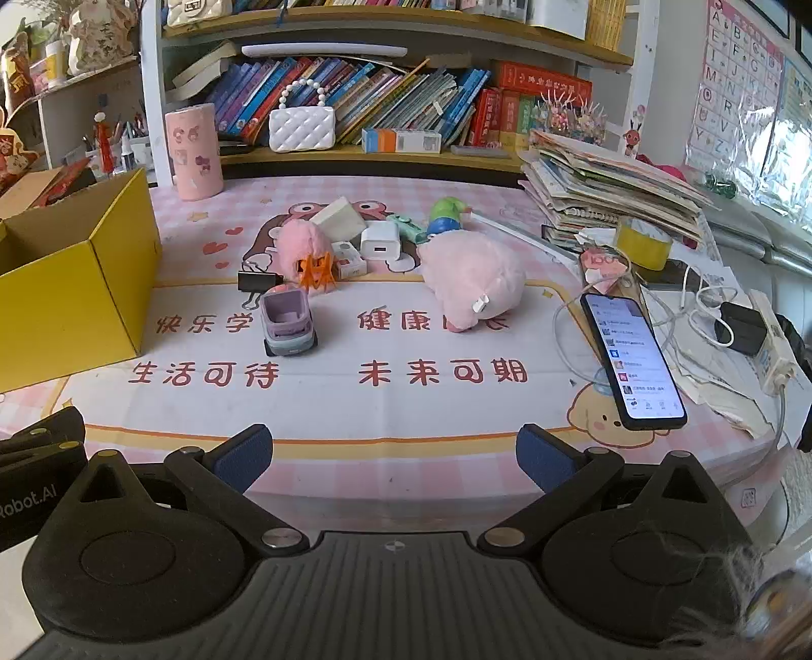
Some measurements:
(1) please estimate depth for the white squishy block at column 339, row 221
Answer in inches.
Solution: 16.3 inches
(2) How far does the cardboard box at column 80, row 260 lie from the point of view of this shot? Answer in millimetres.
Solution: 212 millimetres
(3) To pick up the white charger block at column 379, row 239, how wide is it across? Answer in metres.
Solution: 0.043 metres
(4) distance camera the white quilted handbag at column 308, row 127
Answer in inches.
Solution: 24.7 inches
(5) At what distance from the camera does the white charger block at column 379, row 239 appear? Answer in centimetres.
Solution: 41.3 centimetres
